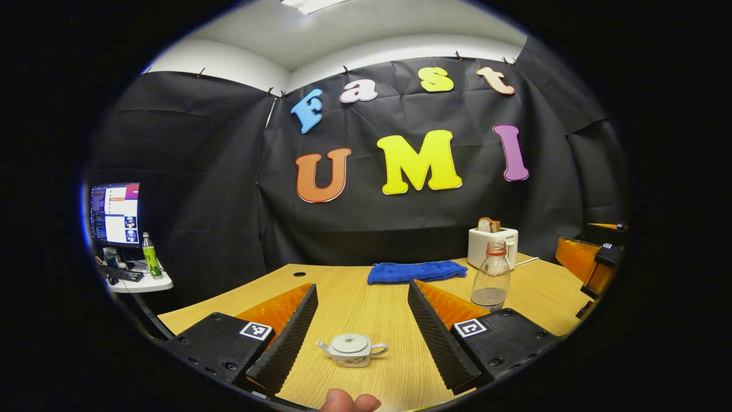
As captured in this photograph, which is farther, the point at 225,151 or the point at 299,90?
the point at 299,90

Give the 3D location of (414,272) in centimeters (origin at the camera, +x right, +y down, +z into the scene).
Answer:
(17.2, 24.3, 57.2)

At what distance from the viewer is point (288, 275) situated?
0.647 m

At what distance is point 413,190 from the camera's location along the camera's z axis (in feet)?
2.416

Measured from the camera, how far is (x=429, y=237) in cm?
71.1

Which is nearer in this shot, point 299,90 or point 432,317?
point 432,317

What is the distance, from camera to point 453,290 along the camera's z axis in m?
0.428

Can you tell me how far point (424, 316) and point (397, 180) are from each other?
705mm

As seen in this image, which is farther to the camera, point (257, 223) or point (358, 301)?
point (257, 223)

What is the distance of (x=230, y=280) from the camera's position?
27.78 inches

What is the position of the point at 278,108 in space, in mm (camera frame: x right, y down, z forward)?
(-597, -797, 988)

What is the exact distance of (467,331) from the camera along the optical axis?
0.188ft

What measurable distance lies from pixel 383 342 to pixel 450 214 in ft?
1.940

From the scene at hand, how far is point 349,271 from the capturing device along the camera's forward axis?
2.318ft

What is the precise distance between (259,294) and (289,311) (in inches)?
19.98

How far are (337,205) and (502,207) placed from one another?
742mm

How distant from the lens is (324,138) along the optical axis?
0.893 m

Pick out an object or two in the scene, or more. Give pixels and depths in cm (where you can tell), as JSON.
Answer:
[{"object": "white toaster", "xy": [479, 245], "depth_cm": 53.7}, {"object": "folded blue towel", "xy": [416, 271], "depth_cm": 57.6}, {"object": "clear water bottle", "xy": [491, 277]}, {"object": "green bottle", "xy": [151, 256]}, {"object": "small white teapot", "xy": [351, 349]}, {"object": "monitor", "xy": [114, 213]}]
